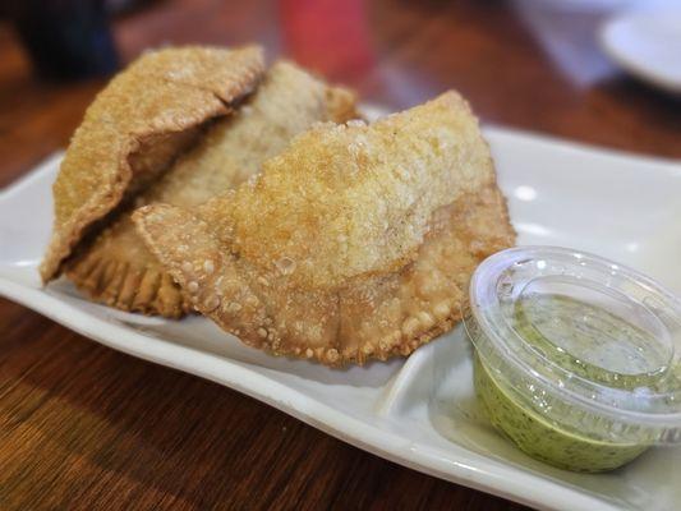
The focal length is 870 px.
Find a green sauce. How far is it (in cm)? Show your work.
Pixel: (585, 359)
Edges: (538, 459), (601, 308)
Size in pixels = √((601 - 538)² + (459 - 308)²) = 164 px
Real size ≈ 4.6 cm
Distance from the camera = focal length · real size / size in pixels = 870 · 4.6 / 164 = 24.4 cm
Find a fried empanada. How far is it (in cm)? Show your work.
Pixel: (345, 238)
Edges: (184, 289), (498, 189)
Size in pixels = √((498 - 184)² + (289 - 189)²) = 330 px
Real size ≈ 10.0 cm
Distance from the camera = focal length · real size / size in pixels = 870 · 10.0 / 330 = 26.4 cm
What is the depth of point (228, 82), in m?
0.298
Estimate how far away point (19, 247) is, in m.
0.321
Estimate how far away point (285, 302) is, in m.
0.264
